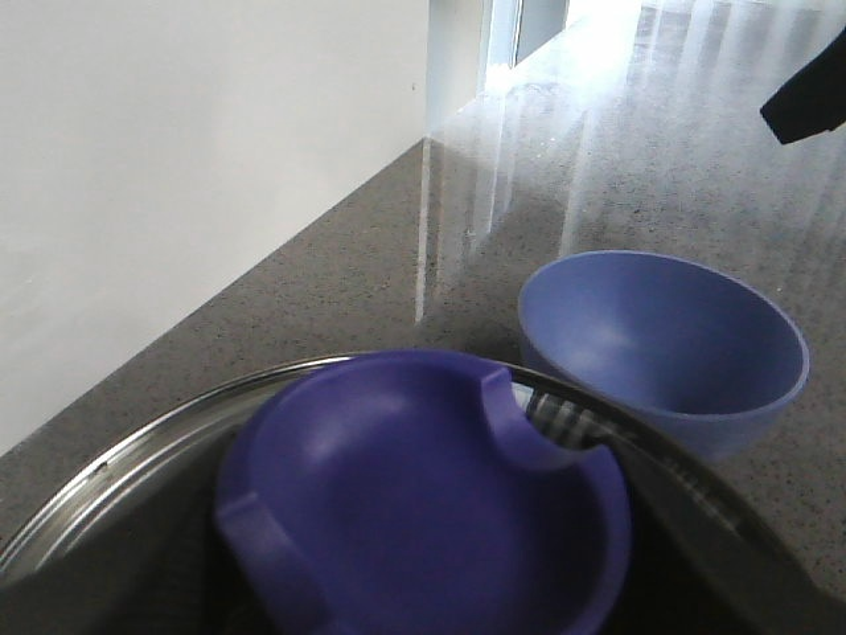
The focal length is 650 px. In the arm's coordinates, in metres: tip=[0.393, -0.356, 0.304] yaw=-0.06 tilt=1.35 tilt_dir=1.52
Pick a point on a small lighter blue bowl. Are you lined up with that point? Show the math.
Small lighter blue bowl: pixel (674, 340)
Where the gripper would land if it went straight down: (421, 476)
Error right in the image ≈ 0.159 m
Error up in the image ≈ 0.245 m
Image right, in the arm's axes = (cos(yaw), sin(yaw)) = (cos(-0.06), sin(-0.06)) = (0.998, -0.060)
Image up, in the arm's axes = (-sin(yaw), cos(yaw)) = (0.060, 0.998)
Move = error right × image right + error up × image up = 0.159 × (0.998, -0.060) + 0.245 × (0.060, 0.998) = (0.173, 0.235) m
Goal = tip + move = (0.393, -0.356) + (0.173, 0.235) = (0.566, -0.121) m
Length of the move = √(0.173² + 0.235²) = 0.292 m
Lined up (within 0.02 m)? 0.292 ≥ 0.02, so no
